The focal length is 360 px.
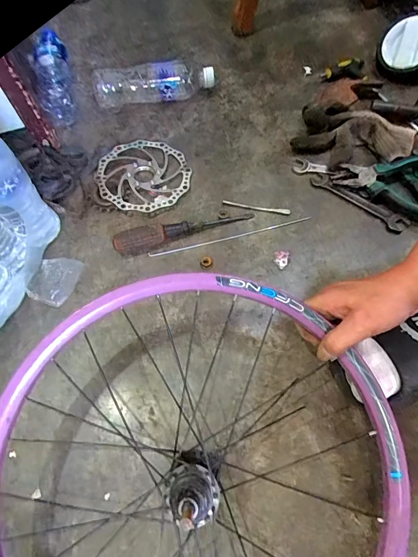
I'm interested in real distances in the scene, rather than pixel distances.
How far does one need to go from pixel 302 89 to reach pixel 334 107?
0.293ft

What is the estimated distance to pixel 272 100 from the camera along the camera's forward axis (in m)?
0.661

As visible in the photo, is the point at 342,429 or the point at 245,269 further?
the point at 245,269

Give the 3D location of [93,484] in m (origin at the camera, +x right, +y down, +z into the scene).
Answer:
(-0.133, 0.238, 0.413)

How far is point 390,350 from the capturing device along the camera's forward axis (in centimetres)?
41.2

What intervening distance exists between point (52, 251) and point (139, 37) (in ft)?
1.503

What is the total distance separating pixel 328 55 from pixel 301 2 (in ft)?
0.523

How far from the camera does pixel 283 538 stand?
0.385 meters

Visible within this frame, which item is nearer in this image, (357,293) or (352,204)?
(357,293)

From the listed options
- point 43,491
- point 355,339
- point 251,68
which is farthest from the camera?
point 251,68

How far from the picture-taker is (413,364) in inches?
15.64

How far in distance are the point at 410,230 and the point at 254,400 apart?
1.100ft

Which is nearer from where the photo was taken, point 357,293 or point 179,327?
point 357,293

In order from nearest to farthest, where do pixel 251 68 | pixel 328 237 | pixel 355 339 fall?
pixel 355 339
pixel 328 237
pixel 251 68

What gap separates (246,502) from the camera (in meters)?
0.399

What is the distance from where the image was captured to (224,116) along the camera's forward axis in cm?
64.7

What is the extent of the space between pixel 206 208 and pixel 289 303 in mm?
247

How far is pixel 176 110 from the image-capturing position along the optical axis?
659 millimetres

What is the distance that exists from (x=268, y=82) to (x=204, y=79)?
0.399 ft

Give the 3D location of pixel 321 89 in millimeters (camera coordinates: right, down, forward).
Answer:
(202, -339, 641)

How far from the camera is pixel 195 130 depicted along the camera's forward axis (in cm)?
63.6

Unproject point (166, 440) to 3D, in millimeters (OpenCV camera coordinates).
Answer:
(-51, 193, 426)

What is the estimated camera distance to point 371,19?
73.6 cm
